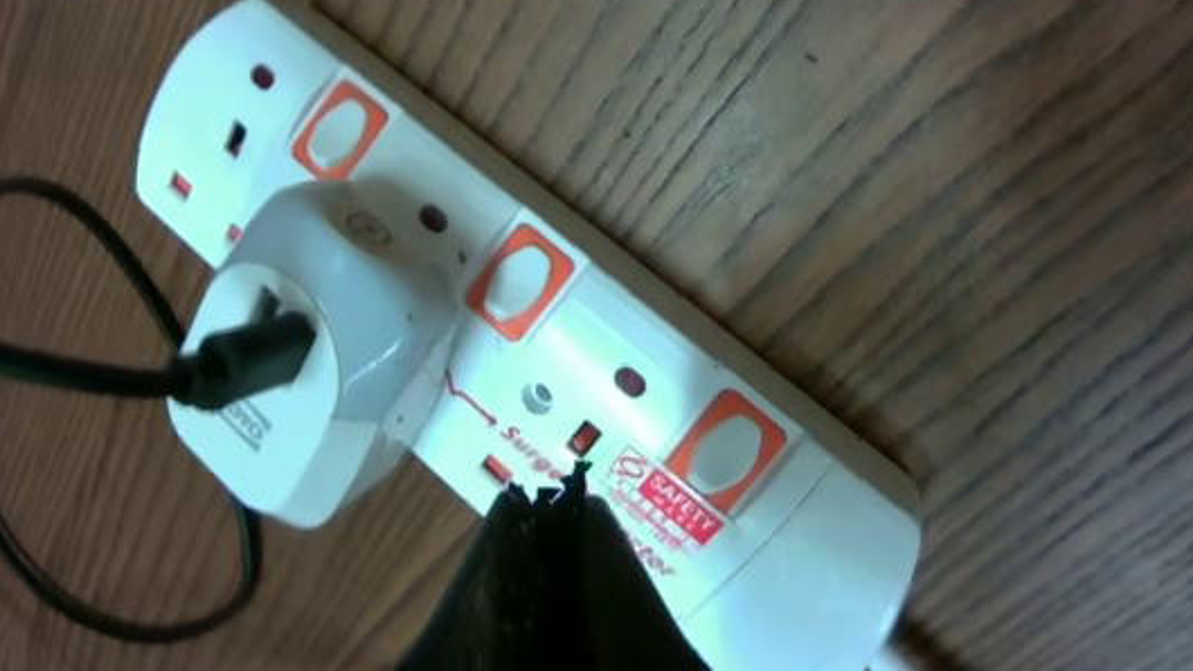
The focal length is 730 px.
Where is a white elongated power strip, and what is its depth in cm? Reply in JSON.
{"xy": [602, 377], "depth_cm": 14.9}
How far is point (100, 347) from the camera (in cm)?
25.4
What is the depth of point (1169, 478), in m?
0.136
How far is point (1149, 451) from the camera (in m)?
0.136
